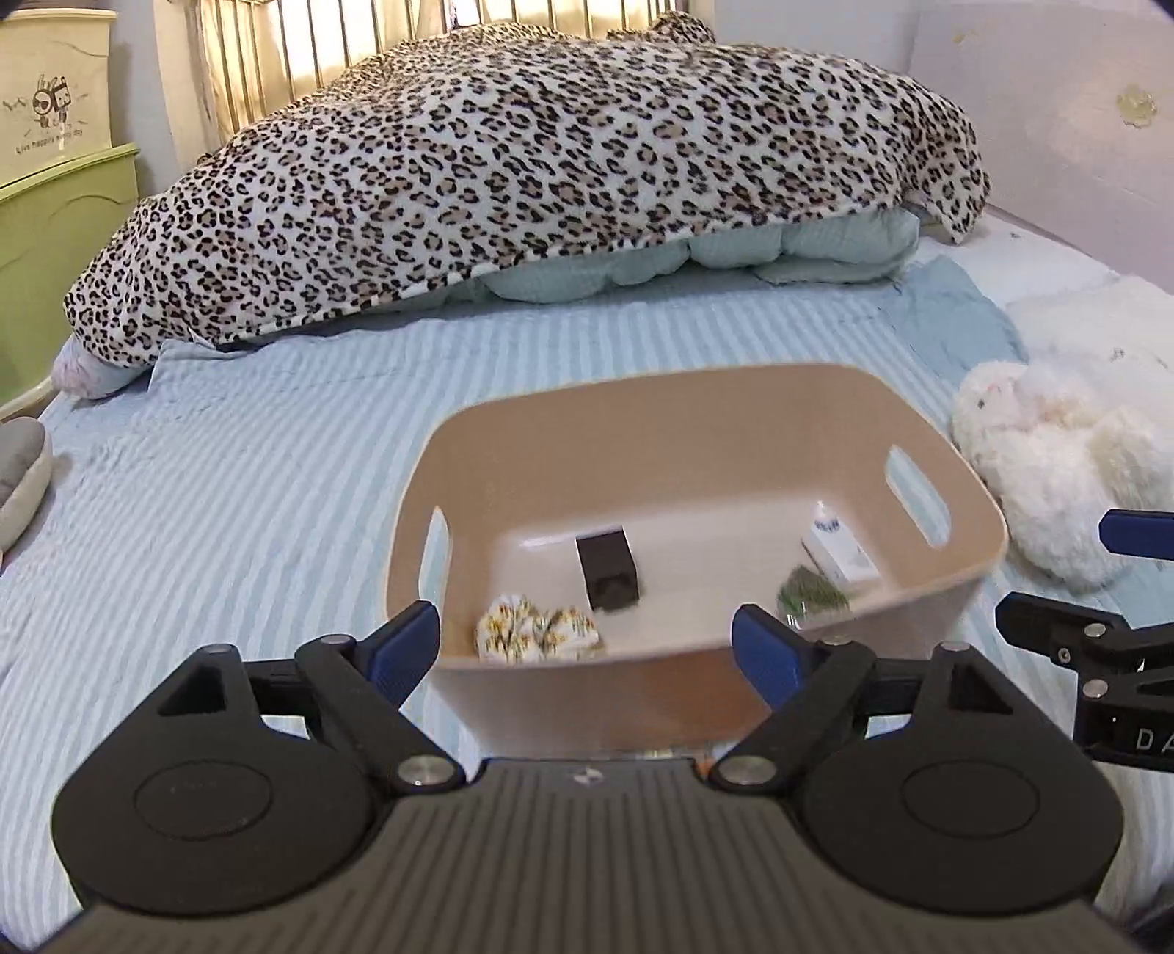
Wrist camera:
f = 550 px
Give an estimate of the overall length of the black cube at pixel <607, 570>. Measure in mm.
roughly 53mm
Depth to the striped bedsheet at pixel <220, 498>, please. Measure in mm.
roughly 450mm
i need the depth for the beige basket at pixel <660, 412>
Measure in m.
roughly 0.360m
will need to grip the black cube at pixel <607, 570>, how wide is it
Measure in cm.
roughly 3.3cm
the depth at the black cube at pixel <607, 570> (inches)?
roughly 13.3in
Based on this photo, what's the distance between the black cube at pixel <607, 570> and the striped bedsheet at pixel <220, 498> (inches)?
roughly 15.4in
